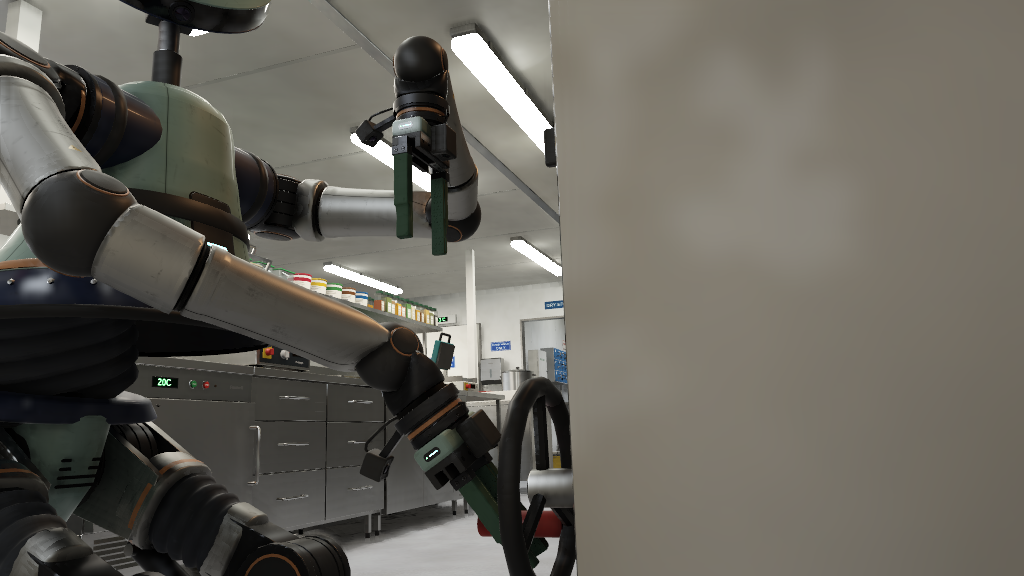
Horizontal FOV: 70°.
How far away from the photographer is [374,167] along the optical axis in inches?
208.95

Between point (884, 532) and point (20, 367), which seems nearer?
point (884, 532)

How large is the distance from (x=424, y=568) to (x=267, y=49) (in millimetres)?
2615

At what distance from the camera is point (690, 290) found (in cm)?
50.9

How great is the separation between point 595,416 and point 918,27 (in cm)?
34.1

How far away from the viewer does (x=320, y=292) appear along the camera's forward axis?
5050 mm

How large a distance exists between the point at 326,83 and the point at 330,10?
1221 mm

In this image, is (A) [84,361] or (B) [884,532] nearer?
(B) [884,532]

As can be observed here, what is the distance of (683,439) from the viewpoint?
0.493 meters

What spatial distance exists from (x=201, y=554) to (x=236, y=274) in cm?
53.5

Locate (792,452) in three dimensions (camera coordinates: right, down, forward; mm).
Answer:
(180, 106, 468)

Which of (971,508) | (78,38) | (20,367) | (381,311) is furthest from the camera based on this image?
(381,311)

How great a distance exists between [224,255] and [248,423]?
282.4cm

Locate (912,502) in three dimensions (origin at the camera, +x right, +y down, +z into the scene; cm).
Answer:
(24.2, 13.0, 44.1)

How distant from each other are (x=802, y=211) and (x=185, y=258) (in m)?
0.477

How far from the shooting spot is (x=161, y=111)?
2.991 feet

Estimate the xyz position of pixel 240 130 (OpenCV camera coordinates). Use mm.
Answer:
(-1715, -995, 4606)

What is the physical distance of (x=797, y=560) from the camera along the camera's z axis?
45.7 cm

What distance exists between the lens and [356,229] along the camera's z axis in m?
1.156

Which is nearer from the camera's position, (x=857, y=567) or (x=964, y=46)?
(x=857, y=567)

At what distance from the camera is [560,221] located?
553 millimetres

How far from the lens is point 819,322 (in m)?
0.477

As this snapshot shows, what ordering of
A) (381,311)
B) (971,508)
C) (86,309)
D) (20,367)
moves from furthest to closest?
1. (381,311)
2. (20,367)
3. (86,309)
4. (971,508)
